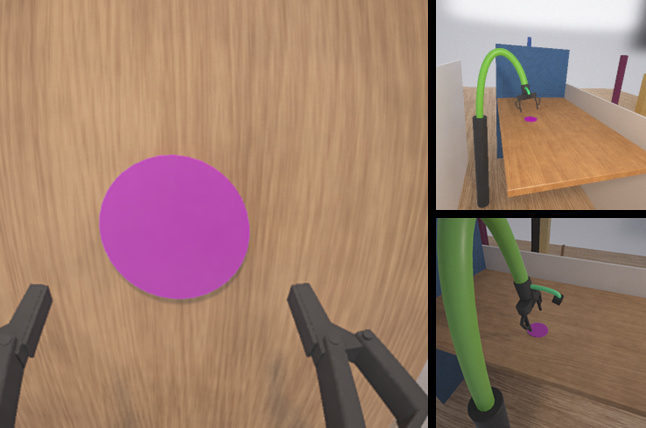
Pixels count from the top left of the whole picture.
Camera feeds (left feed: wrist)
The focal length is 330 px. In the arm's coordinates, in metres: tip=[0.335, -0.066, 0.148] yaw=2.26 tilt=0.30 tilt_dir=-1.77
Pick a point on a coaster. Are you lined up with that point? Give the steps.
Coaster: pixel (174, 226)
Going straight down, the gripper lands at: (188, 243)
Offset right in the picture ≈ -0.008 m
Offset up in the picture ≈ 0.009 m
Picture right, in the arm's axes = (cos(yaw), sin(yaw)) = (cos(2.26), sin(2.26)) = (-0.636, 0.772)
Picture up, in the arm's axes = (-sin(yaw), cos(yaw)) = (-0.772, -0.636)
Move = offset right × picture right + offset up × picture up = -0.008 × (-0.636, 0.772) + 0.009 × (-0.772, -0.636) = (-0.002, -0.012) m
New position = tip + move = (0.335, -0.066) + (-0.002, -0.012) = (0.333, -0.078) m
Length of the move = √((-0.002)² + (-0.012)²) = 0.012 m
Lined up (within 0.02 m)? 0.012 < 0.02, so yes
